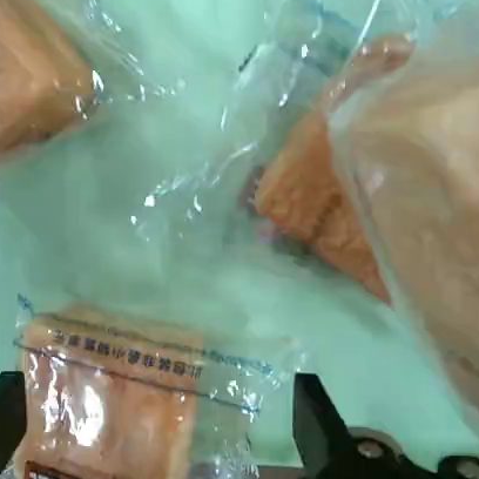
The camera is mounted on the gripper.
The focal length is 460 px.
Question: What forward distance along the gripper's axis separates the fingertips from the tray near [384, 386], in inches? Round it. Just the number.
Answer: 2

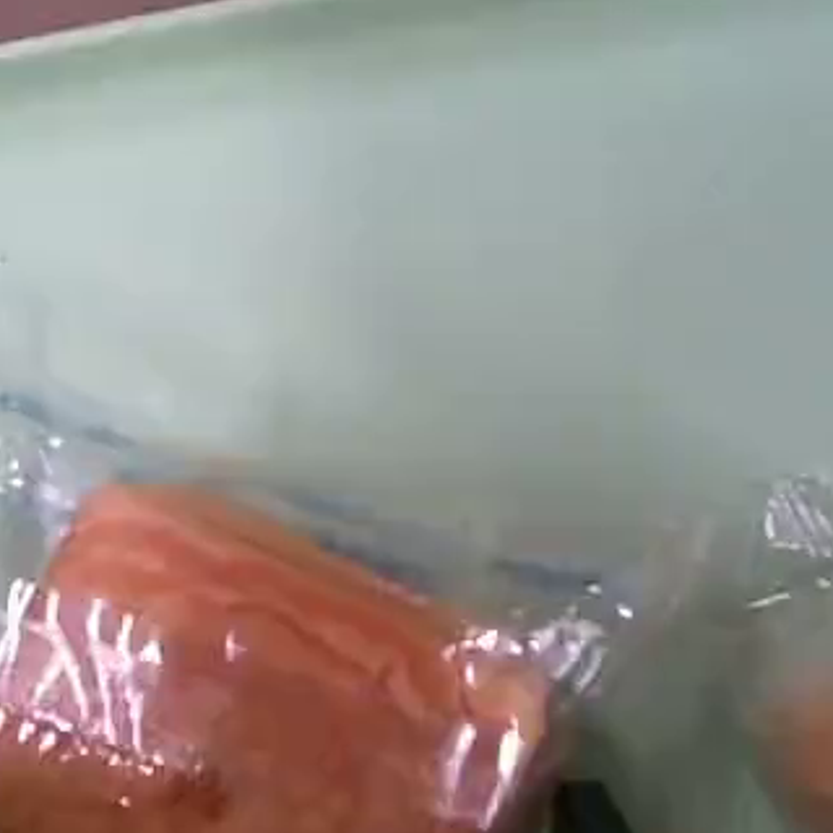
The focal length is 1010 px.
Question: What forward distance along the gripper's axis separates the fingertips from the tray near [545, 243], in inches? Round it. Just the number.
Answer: 1

